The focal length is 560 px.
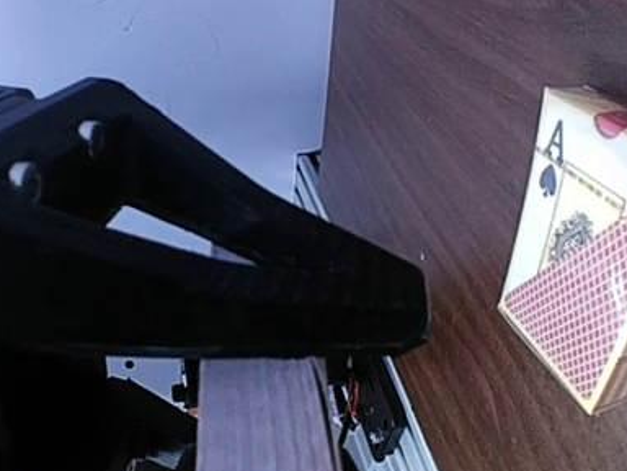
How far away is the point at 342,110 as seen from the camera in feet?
1.457

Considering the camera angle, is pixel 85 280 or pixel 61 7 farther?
pixel 61 7

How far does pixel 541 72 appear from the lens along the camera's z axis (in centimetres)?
20.0

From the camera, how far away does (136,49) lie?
0.466 metres

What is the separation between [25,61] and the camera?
0.445 meters

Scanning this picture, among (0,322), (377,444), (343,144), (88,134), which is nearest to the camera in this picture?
(0,322)

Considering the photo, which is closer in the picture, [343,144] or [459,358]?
[459,358]

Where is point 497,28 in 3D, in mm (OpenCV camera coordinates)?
(82, -88, 223)

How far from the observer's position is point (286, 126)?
1.844ft

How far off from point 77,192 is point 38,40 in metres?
0.432

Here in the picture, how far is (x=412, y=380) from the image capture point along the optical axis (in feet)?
1.189

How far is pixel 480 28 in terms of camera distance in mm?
234

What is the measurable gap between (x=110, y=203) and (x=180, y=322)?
39mm

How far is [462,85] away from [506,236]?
0.077 metres

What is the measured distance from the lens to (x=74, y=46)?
17.63 inches

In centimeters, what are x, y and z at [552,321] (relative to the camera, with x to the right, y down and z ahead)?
(8.5, 3.1, 18.4)

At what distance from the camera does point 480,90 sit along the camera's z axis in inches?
9.65

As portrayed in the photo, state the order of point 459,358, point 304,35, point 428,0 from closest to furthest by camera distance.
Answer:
point 428,0 < point 459,358 < point 304,35

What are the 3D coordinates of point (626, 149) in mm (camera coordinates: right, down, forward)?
(90, -22, 140)

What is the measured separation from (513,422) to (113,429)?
0.192 metres

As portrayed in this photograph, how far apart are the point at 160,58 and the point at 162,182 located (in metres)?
0.418

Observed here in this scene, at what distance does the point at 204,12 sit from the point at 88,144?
16.03 inches

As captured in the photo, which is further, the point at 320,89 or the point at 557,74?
the point at 320,89
